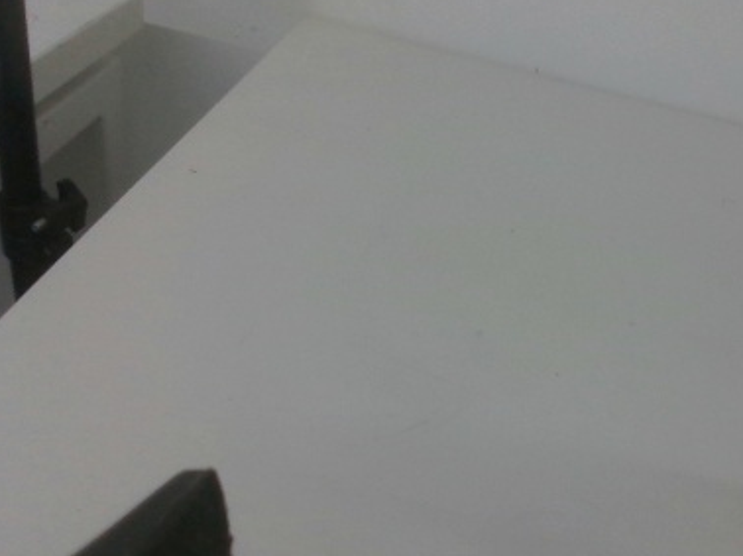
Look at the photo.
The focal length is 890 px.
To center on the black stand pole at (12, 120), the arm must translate left.
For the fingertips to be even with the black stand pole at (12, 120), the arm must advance 27.9 centimeters.
